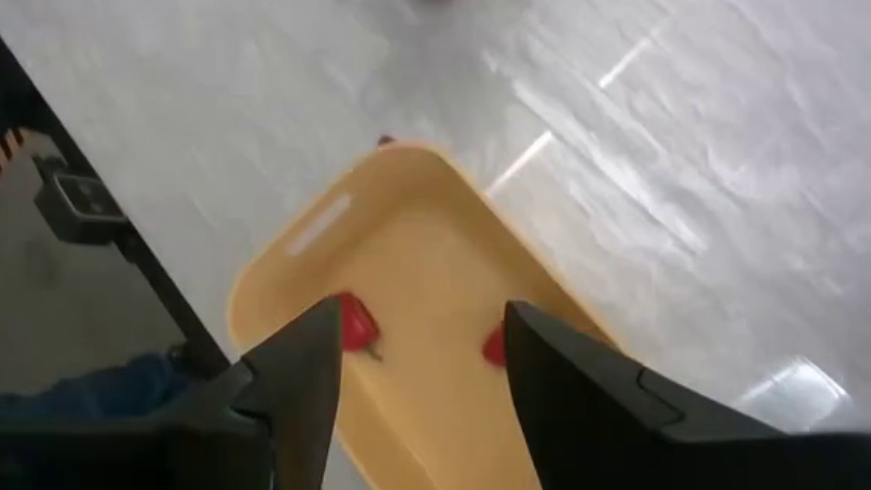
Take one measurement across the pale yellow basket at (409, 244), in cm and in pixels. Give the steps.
Physical size ≈ 14.4 cm
Edges: (339, 436), (532, 256)
Apparent size = √((532 − 339)² + (436 − 256)²) = 264 px
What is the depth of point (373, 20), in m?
0.344
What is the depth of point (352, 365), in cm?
31.8
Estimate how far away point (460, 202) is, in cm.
29.4
